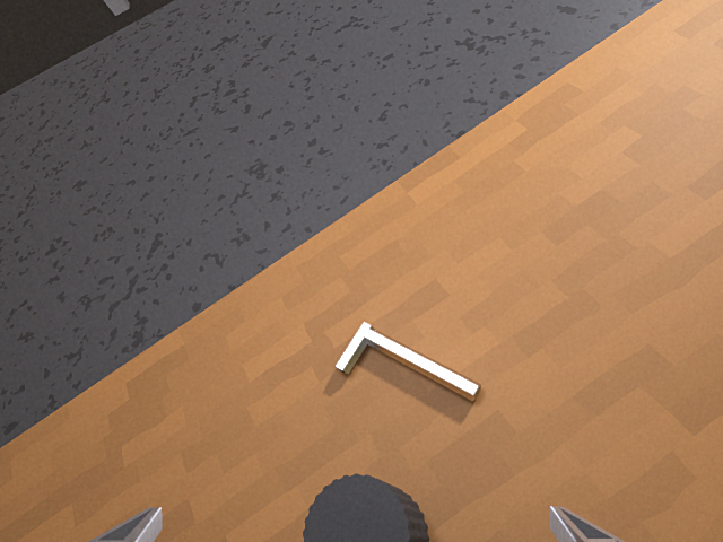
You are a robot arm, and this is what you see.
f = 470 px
**Question:** Which one's further back, the cap at (364,513) or the hex key at (408,359)?
Options: the cap | the hex key
**Answer:** the hex key

**Question:** Which one's further back, the point at (537,364) or the point at (172,107)?
Options: the point at (537,364) | the point at (172,107)
**Answer:** the point at (172,107)

**Question:** Which one's further back, the point at (454,363) or the point at (271,40)?
Options: the point at (454,363) | the point at (271,40)
**Answer:** the point at (271,40)

**Question:** what depth is the point at (214,434) at
Options: 19 centimeters | 4 centimeters | 9 centimeters
**Answer:** 19 centimeters

